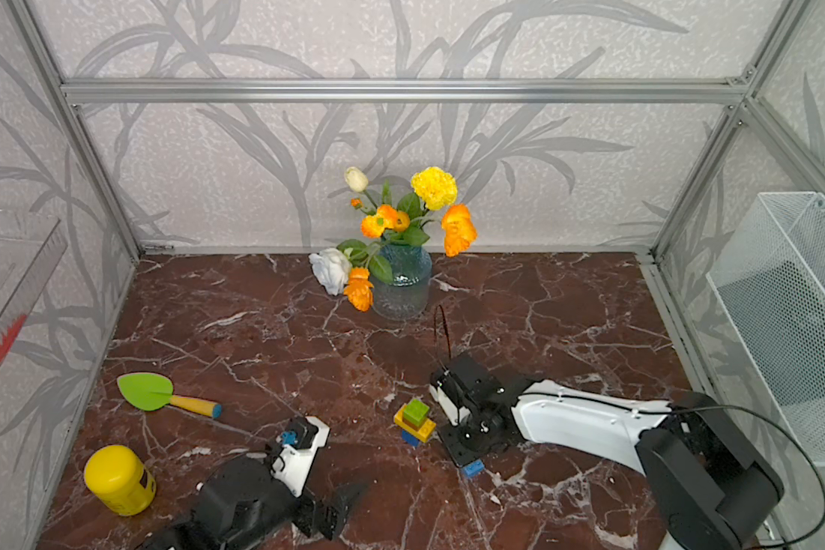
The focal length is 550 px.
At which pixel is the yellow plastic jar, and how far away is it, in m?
(115, 474), 0.799 m
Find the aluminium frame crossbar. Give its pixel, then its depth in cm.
(69, 94), 95.0 cm
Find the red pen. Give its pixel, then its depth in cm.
(4, 344), 68.3 cm
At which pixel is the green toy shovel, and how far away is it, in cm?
(145, 391), 100.4 cm
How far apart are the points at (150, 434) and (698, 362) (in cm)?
105.0
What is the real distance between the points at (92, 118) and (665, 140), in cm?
108.6
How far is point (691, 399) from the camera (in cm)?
51.8
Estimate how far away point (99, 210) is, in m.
1.130
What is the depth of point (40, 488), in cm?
93.9
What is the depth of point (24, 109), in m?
0.896
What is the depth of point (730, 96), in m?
0.957
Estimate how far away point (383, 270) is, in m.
0.900
